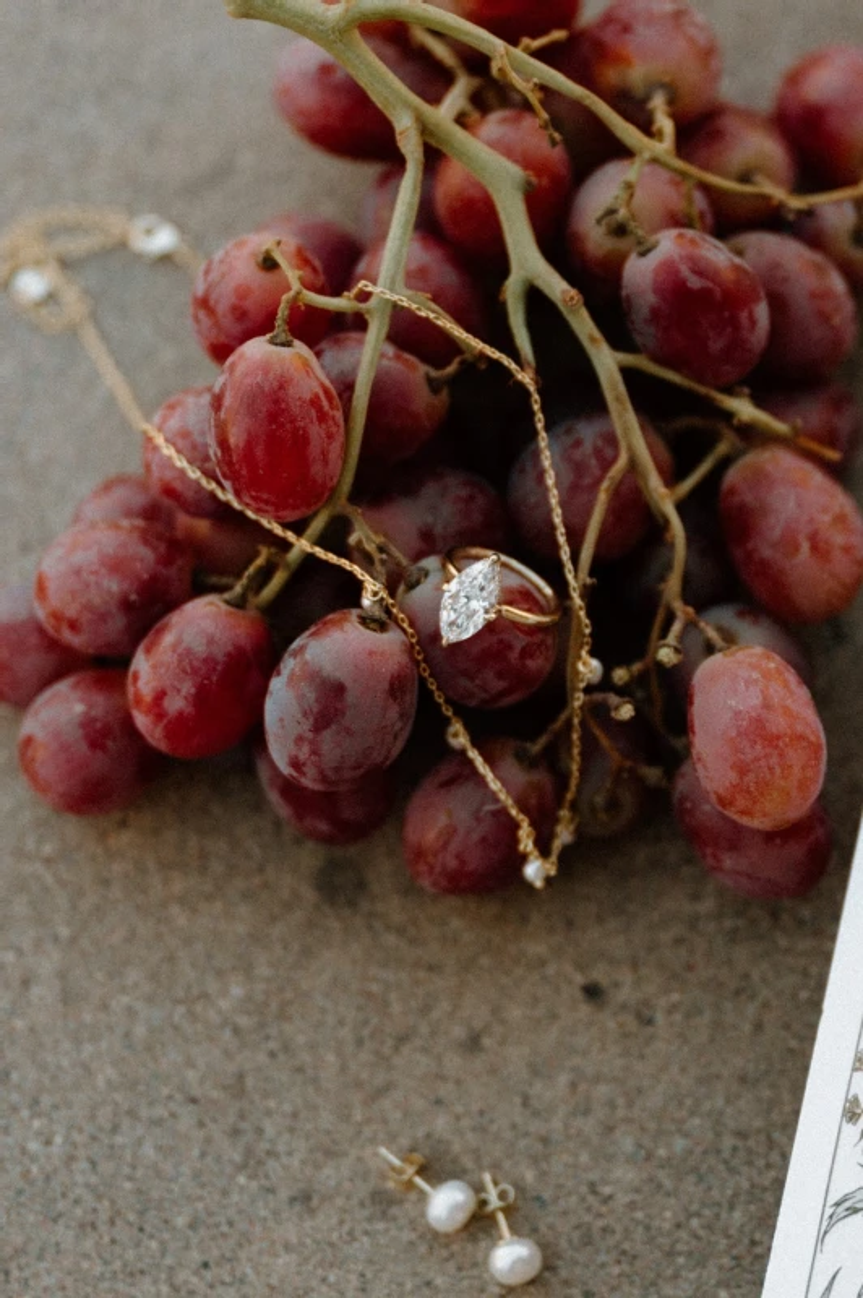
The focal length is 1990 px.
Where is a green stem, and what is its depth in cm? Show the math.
Pixel: (370, 344)
Endpoints: (263, 607), (409, 111)
Apparent size = sqrt((409 - 263)^2 + (607 - 111)^2) = 517 px
Actual size ≈ 7.1 cm
Depth = focal length * actual size / apparent size = 1990 * 7.1 / 517 = 27.3 cm
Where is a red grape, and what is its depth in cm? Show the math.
Pixel: (276, 429)
Endpoints: (263, 338), (291, 521)
Apparent size = sqrt((291 - 263)^2 + (521 - 338)^2) = 185 px
Actual size ≈ 2.4 cm
Depth = focal length * actual size / apparent size = 1990 * 2.4 / 185 = 25.8 cm
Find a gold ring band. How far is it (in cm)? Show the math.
Pixel: (511, 567)
Endpoints: (448, 550), (560, 617)
Apparent size = sqrt((560 - 448)^2 + (617 - 550)^2) = 131 px
Actual size ≈ 1.8 cm
Depth = focal length * actual size / apparent size = 1990 * 1.8 / 131 = 27.3 cm
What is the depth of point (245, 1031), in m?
0.305
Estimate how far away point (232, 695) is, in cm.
27.8
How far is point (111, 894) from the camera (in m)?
0.315
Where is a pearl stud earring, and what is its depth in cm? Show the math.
Pixel: (437, 1198)
Endpoints: (378, 1149), (467, 1220)
Apparent size = sqrt((467 - 378)^2 + (1220 - 1149)^2) = 114 px
Actual size ≈ 1.6 cm
Depth = focal length * actual size / apparent size = 1990 * 1.6 / 114 = 27.9 cm
